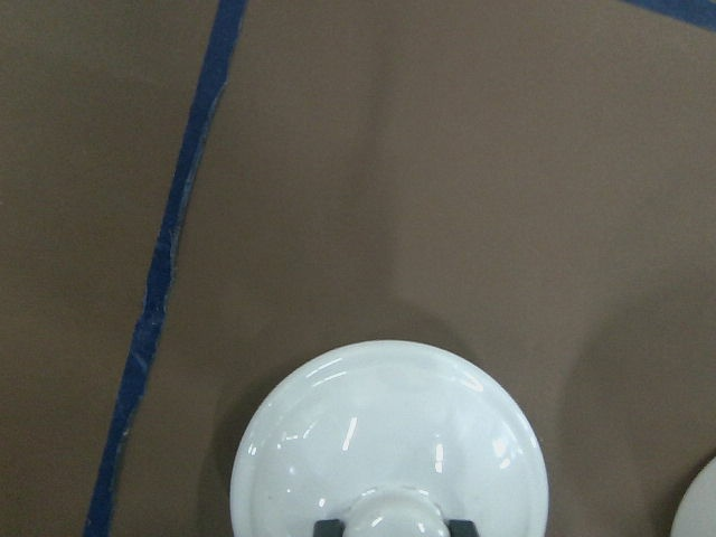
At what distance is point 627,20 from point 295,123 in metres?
0.122

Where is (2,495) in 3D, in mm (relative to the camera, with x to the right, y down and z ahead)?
(-134, 84, 195)

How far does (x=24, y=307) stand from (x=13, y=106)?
7.1cm

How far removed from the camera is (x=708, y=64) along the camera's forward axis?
0.185 meters

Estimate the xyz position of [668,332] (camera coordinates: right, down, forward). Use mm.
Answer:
(115, 23, 194)

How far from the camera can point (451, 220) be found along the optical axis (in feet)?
0.616

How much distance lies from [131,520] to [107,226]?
4.38 inches

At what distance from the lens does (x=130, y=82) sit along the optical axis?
0.182 meters

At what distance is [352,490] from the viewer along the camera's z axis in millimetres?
175

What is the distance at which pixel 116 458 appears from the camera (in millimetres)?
194

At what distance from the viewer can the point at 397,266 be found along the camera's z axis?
189 mm

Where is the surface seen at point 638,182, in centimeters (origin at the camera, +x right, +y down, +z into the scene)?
(10.1, -3.2, 18.8)

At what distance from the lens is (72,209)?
186mm

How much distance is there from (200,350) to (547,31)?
0.168 meters

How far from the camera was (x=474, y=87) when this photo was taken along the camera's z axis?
0.184 metres

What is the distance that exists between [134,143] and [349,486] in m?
0.140

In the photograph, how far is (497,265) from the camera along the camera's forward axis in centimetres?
18.9

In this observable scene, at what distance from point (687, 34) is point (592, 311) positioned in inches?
4.09
